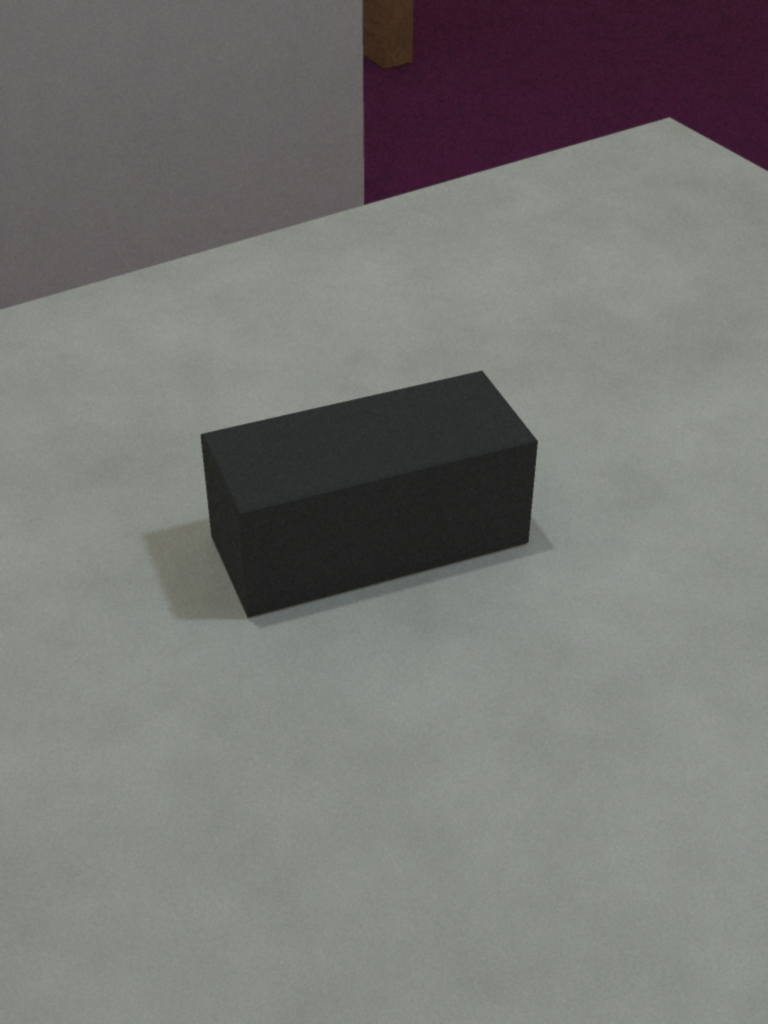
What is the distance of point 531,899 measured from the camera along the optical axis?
1.233 ft

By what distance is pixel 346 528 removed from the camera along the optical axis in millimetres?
450

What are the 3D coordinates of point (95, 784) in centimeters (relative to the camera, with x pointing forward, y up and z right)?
(40.6, -8.1, -8.6)

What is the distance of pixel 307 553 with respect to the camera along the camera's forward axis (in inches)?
17.75

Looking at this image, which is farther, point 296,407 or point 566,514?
point 296,407

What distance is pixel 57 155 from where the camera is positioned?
4.810ft

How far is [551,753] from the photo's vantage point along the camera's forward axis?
16.35 inches

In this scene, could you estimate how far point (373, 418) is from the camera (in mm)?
467

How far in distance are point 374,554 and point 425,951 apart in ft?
0.471

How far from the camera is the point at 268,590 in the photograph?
0.455 metres

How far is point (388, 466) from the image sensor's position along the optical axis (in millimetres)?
447

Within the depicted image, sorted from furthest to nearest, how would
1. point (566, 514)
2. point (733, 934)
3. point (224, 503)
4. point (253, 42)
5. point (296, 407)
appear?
point (253, 42) > point (296, 407) > point (566, 514) > point (224, 503) > point (733, 934)

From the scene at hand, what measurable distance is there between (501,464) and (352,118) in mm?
1270

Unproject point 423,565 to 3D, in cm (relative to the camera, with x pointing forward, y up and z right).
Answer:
(47.5, -1.9, 1.4)

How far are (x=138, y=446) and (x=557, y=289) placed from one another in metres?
0.211

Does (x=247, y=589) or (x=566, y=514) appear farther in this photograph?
(x=566, y=514)

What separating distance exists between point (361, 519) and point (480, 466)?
0.044 m
